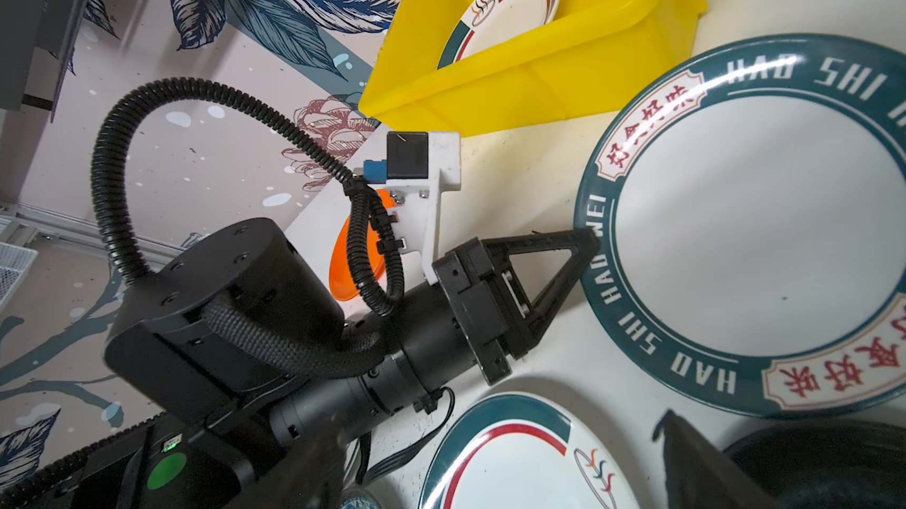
Q1. Up or down from the gripper's aim in the wrist cam: how far to the white dark-rimmed plate at (525, 485) (inches)? Tell me briefly.
A1. Estimate: 6.2 in down.

Q2. How far are the fingers' ends from the yellow plastic bin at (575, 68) (inches)? Answer in a sentence.
A2. I estimate 9.5 in.

Q3. How far does the white dark-rimmed plate at (525, 485) lie from the point of view of this shot (inches)? Tell me briefly.
A3. Roughly 9.3 in from the viewpoint.

Q4. How far left or right should I steer the arm to line up with the white dark-rimmed plate at (525, 485) (inches)? Tell me briefly.
A4. Should be 0.5 in to the right.

